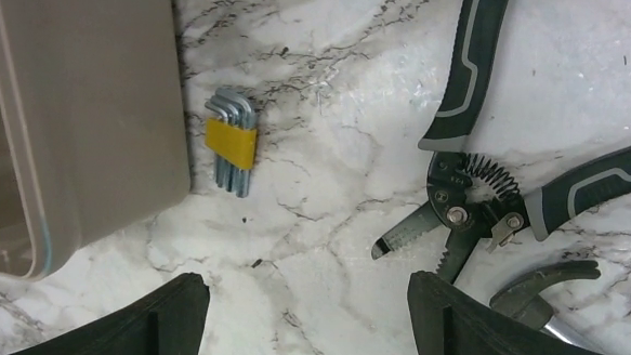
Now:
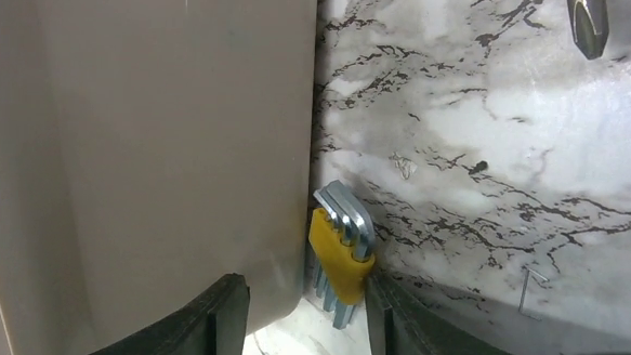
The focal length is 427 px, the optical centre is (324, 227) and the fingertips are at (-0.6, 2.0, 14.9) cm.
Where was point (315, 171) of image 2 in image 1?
[184, 94]
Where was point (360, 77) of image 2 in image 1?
[206, 23]
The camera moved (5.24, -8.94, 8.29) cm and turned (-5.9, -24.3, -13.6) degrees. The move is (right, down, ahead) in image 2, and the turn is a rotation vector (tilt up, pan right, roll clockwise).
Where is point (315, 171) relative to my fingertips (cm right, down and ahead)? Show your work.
In image 1: (184, 94)
Lens distortion: small
Corrected for the turn = (184, 94) rotated by (5.9, 24.3, 13.6) degrees = (407, 41)
Shift in y = 41 - 171 = -130 px
Pixels from centre = 41 - 227 = -186 px
Depth = (focal length * move down - pixels from centre * move ahead) / shift = (427 * (-8.94) - (-186) * 8.29) / (-130) = (-3817.38 - (-1541.94)) / (-130) = -2275.44 / (-130) = 17.5 cm
Right of the camera = (x - centre x) * depth / focal length = (315 - 324) * 17.5 / 427 = -0.4 cm
Down from the camera = (y - centre y) * depth / focal length = (171 - 227) * 17.5 / 427 = -2.3 cm
From the fingertips = (right, down, depth) - fingertips = (-0.4, -2.3, 17.5) - (-0.6, 2.0, 14.9) = (0.2, -4.3, 2.6) cm
Between the fingers? no
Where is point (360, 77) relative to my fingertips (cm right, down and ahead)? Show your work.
In image 1: (206, 23)
Lens distortion: small
Corrected for the turn = (206, 23) rotated by (5.9, 24.3, 13.6) degrees = (447, -35)
Shift in y = -35 - 77 = -112 px
Pixels from centre = -35 - 227 = -262 px
Depth = (focal length * move down - pixels from centre * move ahead) / shift = (427 * (-8.94) - (-262) * 8.29) / (-112) = (-3817.38 - (-2171.98)) / (-112) = -1645.4 / (-112) = 14.7 cm
Right of the camera = (x - centre x) * depth / focal length = (360 - 324) * 14.7 / 427 = 1.2 cm
Down from the camera = (y - centre y) * depth / focal length = (77 - 227) * 14.7 / 427 = -5.2 cm
From the fingertips = (right, down, depth) - fingertips = (1.2, -5.2, 14.7) - (-0.6, 2.0, 14.9) = (1.8, -7.2, -0.2) cm
Between the fingers? no
